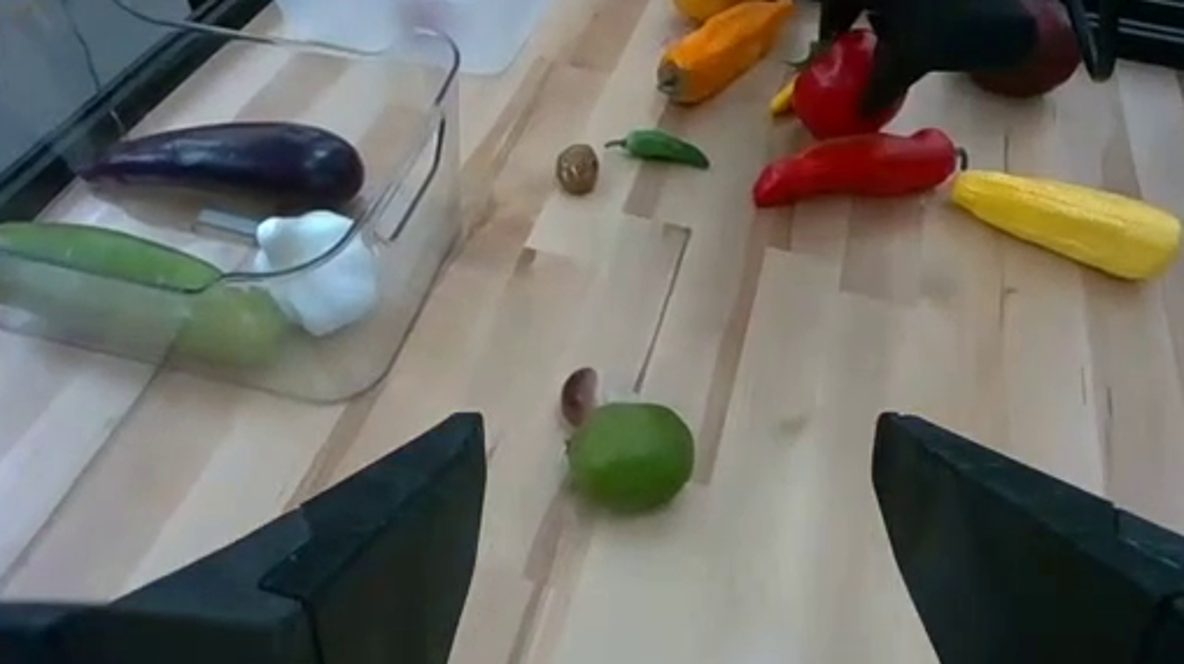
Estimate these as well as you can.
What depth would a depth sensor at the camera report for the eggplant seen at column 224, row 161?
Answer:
~410 mm
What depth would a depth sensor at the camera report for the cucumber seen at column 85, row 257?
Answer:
~350 mm
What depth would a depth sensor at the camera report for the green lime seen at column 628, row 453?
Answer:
~308 mm
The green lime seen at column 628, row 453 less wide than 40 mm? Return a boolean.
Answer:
false
